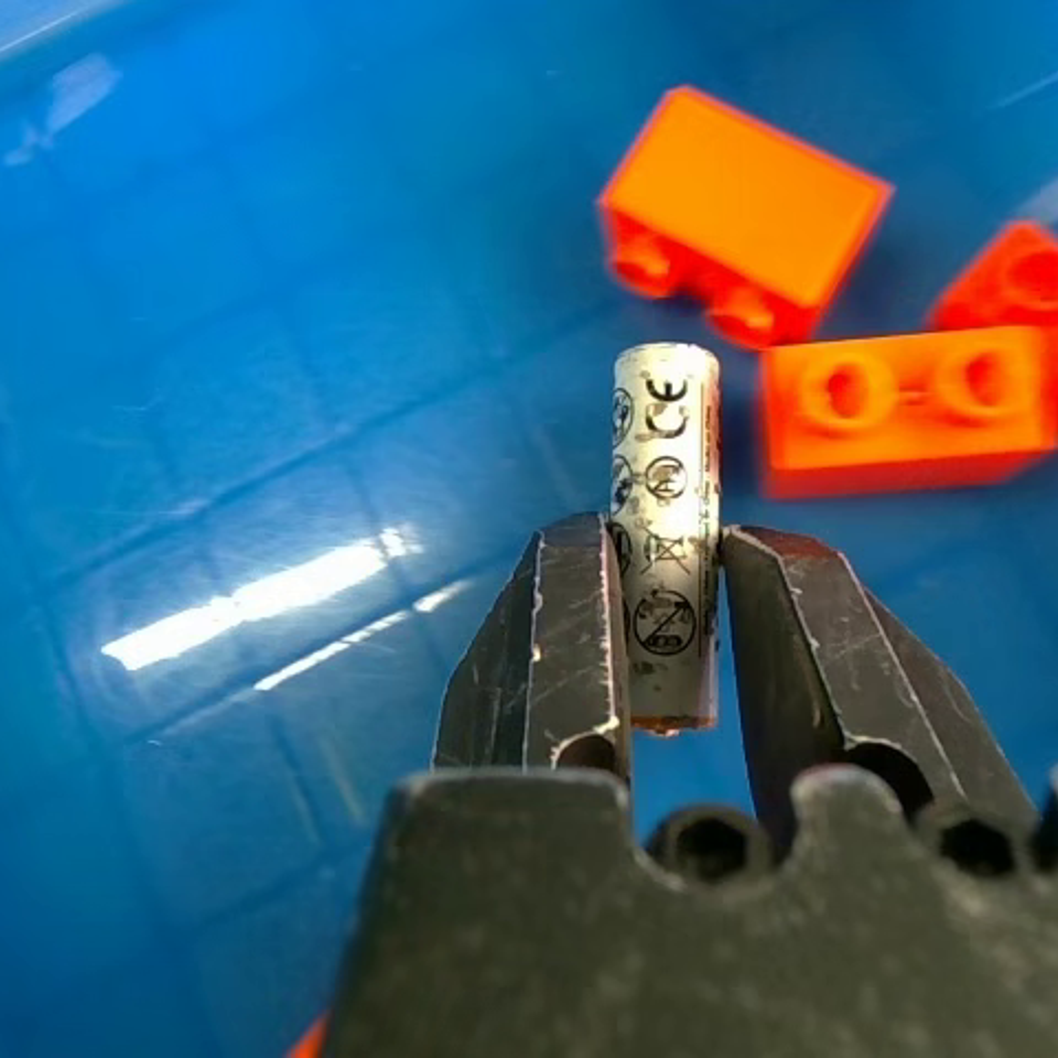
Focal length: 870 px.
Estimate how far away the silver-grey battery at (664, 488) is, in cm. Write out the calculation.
Real size ≈ 5.1 cm
Edges: (664, 344), (664, 732)
Size in pixels = 732 − 344 = 388 px
Depth = focal length × real size ÷ size in pixels = 870 × 5.1 ÷ 388 = 11.4 cm
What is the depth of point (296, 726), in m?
0.126
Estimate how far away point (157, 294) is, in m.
0.143
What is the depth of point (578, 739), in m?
0.065
